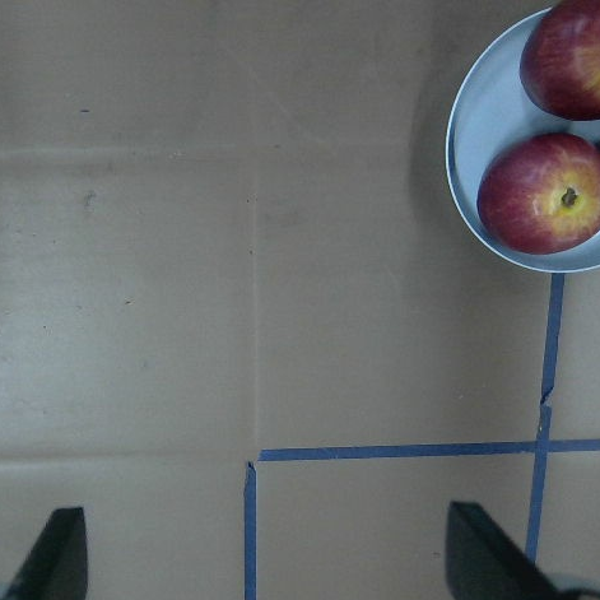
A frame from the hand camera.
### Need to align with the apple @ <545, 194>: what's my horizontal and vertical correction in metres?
Go 0.191 meters to the right and 0.108 meters up.

